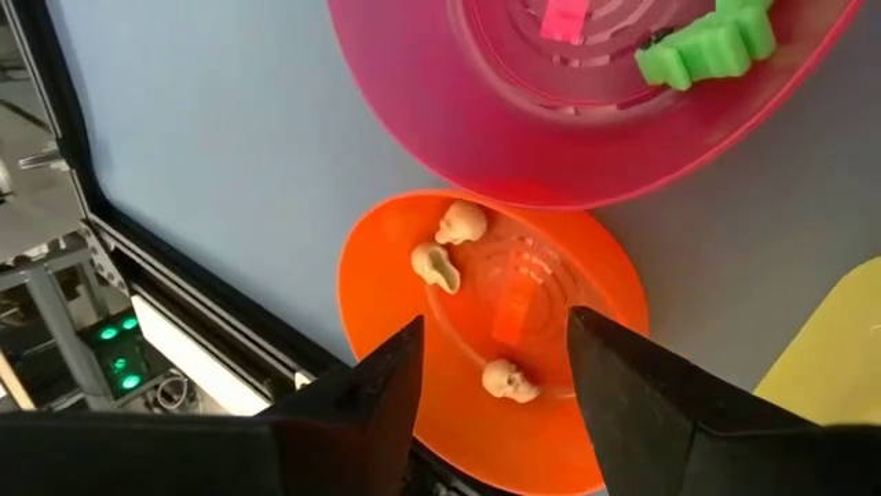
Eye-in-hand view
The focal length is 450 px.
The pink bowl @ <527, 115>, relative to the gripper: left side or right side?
right
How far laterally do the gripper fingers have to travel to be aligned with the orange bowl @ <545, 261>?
right by 2.8cm
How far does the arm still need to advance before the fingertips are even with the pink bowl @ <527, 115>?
5.5cm
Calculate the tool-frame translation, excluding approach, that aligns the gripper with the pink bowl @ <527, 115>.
right by 1.7cm; up by 4.8cm
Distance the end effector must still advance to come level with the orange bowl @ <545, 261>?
6.0cm
